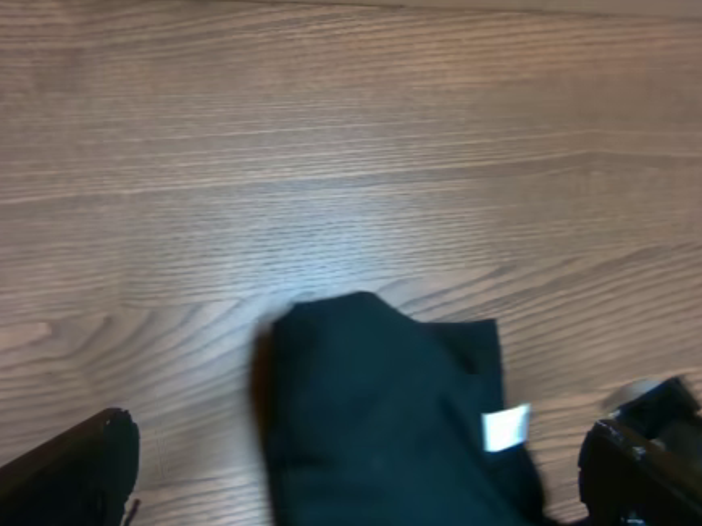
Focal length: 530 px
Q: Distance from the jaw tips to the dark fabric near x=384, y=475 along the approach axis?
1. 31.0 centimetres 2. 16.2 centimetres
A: 2.
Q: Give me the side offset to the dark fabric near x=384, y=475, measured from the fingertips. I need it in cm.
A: Right 1.4 centimetres
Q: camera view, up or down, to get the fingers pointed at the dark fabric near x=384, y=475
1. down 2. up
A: 1.
